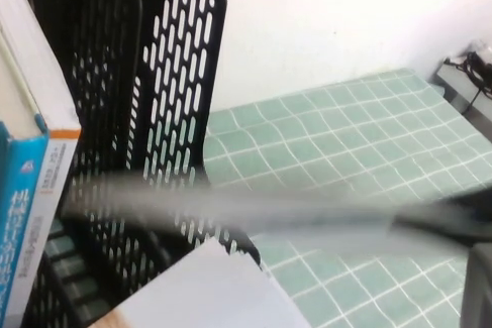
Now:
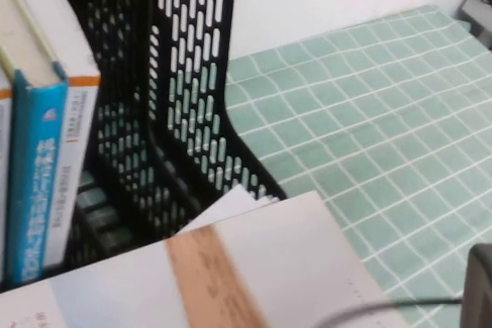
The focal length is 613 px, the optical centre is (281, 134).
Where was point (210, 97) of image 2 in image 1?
[188, 149]
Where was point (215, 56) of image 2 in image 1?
[196, 110]
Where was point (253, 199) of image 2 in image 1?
[225, 253]
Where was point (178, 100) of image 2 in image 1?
[155, 151]
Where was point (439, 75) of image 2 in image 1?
[413, 137]
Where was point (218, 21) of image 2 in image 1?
[201, 77]
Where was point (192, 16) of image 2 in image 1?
[175, 70]
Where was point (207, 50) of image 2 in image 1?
[188, 104]
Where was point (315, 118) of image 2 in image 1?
[290, 174]
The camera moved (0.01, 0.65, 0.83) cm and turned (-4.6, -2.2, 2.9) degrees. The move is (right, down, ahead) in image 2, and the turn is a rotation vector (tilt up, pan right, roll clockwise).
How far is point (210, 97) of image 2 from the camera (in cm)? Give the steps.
In image 1: (188, 149)
Lens distortion: small
With the camera's turn undone = (188, 149) rotated by (4.6, 2.2, -2.9) degrees = (212, 104)
Shift in y = 104 - 97 = 7 px, too small to triangulate
Depth ≈ 55.3 cm
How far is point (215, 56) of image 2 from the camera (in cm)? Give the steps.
In image 1: (196, 110)
Lens distortion: small
With the camera's turn undone = (196, 110) rotated by (4.6, 2.2, -2.9) degrees = (217, 64)
Shift in y = 64 - 56 = 8 px, too small to triangulate
Depth ≈ 53.2 cm
